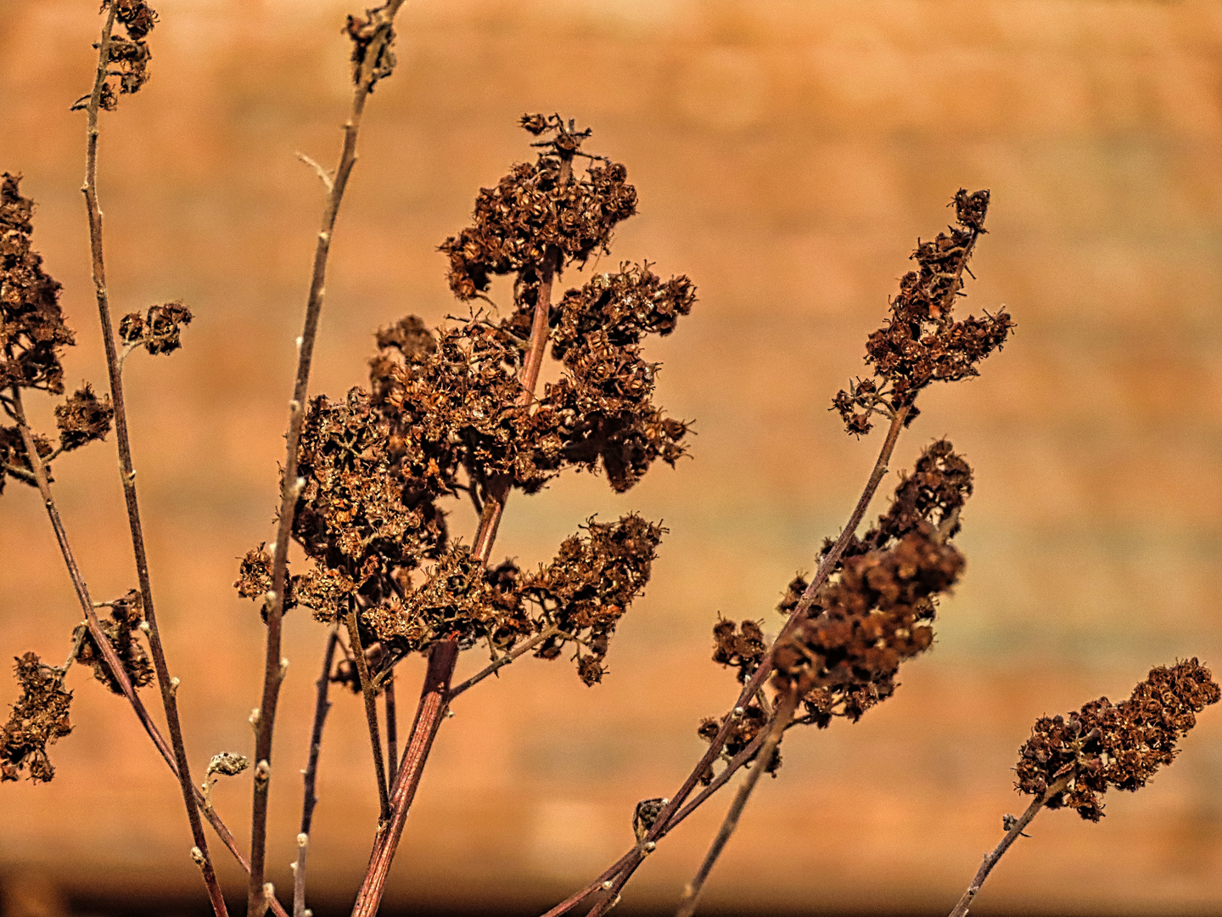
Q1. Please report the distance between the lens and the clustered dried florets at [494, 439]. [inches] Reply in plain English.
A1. The distance from the camera to the clustered dried florets at [494, 439] is 15.1 in.

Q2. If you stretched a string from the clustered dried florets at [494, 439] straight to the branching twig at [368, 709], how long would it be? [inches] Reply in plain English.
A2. The real-world distance between the clustered dried florets at [494, 439] and the branching twig at [368, 709] is approximately 2.2 in.

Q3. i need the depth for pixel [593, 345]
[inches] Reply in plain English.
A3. The image puts pixel [593, 345] at a depth of 15.2 in.

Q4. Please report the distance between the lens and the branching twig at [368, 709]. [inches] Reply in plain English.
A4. From the lens, the branching twig at [368, 709] is about 14.7 in away.

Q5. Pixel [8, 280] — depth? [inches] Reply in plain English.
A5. In camera coordinates, pixel [8, 280] has a depth of 14.9 in.

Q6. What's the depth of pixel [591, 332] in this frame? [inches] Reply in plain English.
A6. Along the camera's viewing axis, pixel [591, 332] is 15.4 in out.

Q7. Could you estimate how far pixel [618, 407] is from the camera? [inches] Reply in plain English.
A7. From the lens, pixel [618, 407] is about 15.2 in away.

